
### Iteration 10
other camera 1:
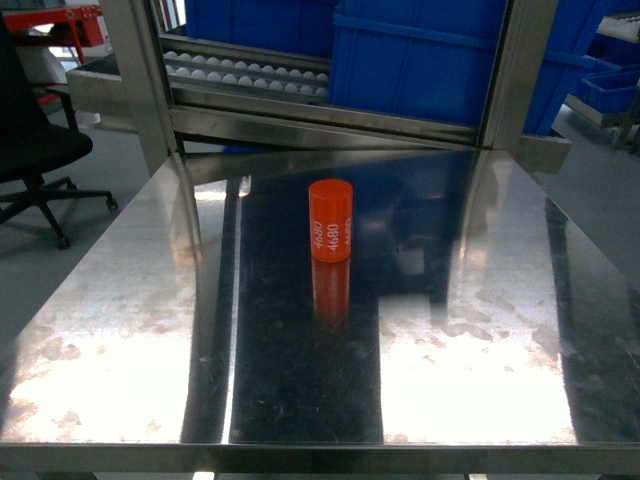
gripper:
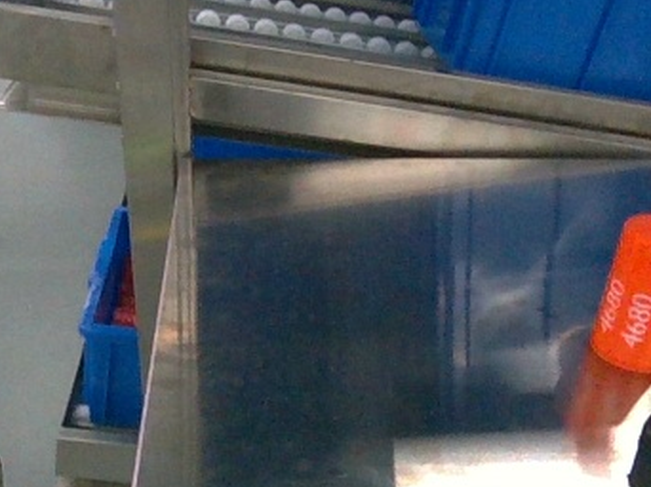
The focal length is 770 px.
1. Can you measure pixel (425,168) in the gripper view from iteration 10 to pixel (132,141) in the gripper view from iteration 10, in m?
0.279 metres or so.
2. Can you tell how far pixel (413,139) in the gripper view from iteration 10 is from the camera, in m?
Somewhere near 0.773 metres.

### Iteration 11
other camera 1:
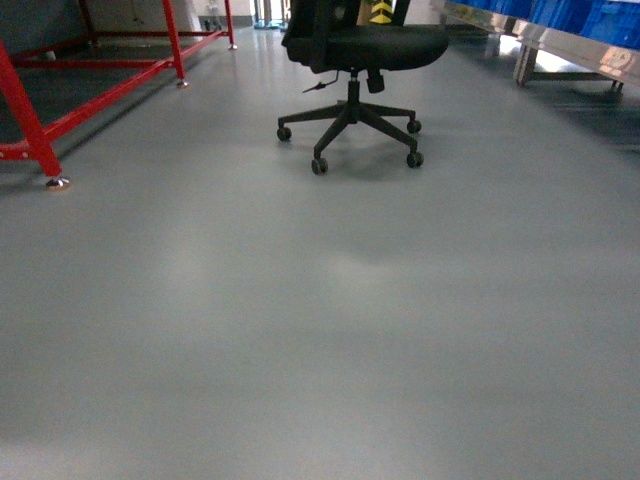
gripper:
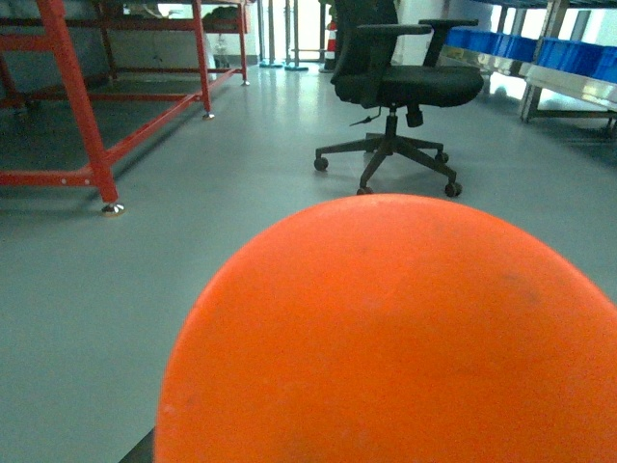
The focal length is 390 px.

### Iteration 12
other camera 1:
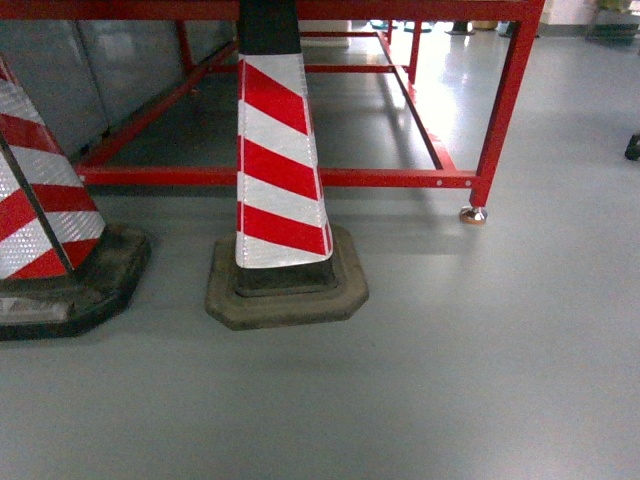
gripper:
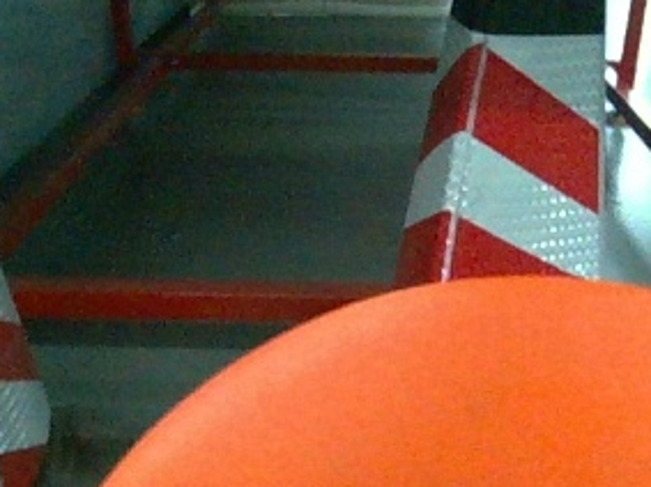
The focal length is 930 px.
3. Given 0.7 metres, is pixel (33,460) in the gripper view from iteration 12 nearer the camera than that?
no
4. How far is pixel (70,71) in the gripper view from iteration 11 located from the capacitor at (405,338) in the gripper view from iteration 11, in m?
1.380 metres or so.
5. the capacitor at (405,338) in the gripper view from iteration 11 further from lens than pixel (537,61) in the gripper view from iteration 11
no
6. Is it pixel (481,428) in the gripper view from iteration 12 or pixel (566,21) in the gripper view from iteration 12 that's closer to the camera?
Pixel (481,428) in the gripper view from iteration 12 is closer to the camera.
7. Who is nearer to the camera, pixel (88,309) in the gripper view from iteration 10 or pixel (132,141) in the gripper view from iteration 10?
Should be pixel (132,141) in the gripper view from iteration 10.
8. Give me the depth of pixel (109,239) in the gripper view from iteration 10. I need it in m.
1.166 metres, roughly.
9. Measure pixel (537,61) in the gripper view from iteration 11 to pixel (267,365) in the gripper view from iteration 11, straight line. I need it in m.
My estimate is 2.818 metres.
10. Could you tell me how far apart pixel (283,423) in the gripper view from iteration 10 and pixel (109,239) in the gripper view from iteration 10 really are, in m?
Somewhere around 0.828 metres.
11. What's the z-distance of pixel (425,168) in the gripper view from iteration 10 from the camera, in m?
Roughly 0.745 metres from the viewpoint.
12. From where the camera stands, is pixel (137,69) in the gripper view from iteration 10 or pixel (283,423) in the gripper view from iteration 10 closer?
Pixel (283,423) in the gripper view from iteration 10 sits closer.
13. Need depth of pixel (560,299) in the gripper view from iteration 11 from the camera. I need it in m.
Approximately 0.086 metres.
